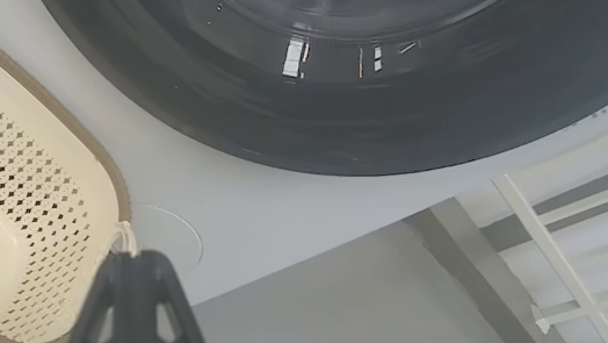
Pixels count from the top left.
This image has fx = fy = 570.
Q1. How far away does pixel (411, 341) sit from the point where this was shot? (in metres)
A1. About 1.24 m

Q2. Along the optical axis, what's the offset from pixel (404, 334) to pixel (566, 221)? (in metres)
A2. About 0.48 m

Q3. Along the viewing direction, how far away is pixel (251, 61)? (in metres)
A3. About 0.42 m

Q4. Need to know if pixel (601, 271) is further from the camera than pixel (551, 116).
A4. Yep

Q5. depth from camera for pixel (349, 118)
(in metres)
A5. About 0.43 m

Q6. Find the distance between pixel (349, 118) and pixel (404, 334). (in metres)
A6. About 0.89 m

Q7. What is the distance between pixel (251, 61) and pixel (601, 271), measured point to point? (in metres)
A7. About 1.65 m

